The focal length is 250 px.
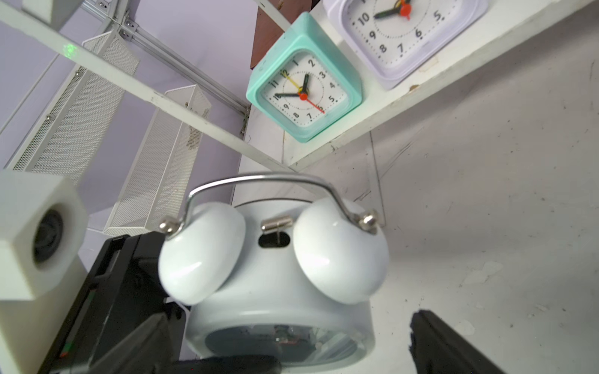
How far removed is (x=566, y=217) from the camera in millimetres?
208

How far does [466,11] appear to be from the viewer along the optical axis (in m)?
0.13

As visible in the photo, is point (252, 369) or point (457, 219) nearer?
point (252, 369)

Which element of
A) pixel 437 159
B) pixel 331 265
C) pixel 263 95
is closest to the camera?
pixel 331 265

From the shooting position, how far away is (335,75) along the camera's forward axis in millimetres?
158

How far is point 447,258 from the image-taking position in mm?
257

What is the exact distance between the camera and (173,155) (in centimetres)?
49.1

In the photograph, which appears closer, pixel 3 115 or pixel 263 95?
pixel 263 95

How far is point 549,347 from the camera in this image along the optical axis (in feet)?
0.63

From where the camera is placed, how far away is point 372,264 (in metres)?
0.08

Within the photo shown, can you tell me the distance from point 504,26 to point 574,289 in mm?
187

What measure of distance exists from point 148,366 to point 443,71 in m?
0.18

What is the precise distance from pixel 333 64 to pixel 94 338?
0.18 m

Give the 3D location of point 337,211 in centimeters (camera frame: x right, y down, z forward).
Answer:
(1.3, 0.8, 8.7)

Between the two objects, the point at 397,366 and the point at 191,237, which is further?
the point at 397,366

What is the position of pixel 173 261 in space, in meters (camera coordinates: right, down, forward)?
(-0.043, 0.023, 0.085)

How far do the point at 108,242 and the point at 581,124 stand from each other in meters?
0.37

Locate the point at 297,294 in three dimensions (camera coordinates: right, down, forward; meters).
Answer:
(-0.001, 0.033, 0.085)

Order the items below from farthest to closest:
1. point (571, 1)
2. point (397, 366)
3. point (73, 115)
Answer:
point (73, 115) → point (397, 366) → point (571, 1)

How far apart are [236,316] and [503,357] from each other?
0.23 metres

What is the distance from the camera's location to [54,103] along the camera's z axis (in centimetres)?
47.9

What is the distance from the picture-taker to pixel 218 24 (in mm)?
617

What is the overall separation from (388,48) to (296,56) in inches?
2.14
